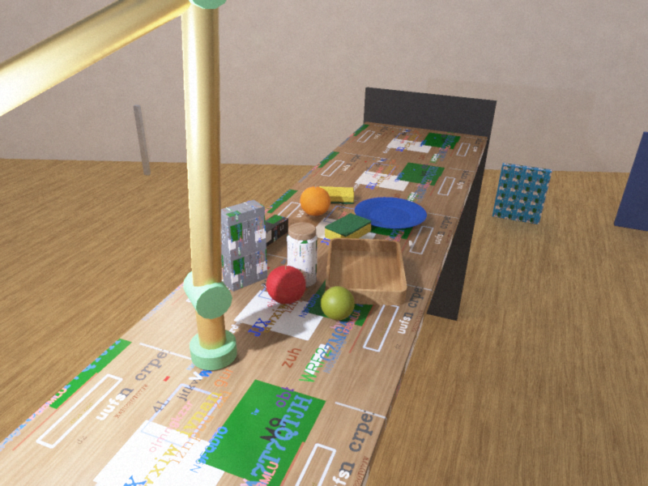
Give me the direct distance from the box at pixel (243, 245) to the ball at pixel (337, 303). roughly 0.24m
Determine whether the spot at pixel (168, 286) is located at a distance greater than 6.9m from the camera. no
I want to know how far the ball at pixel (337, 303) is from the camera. roughly 1.00m
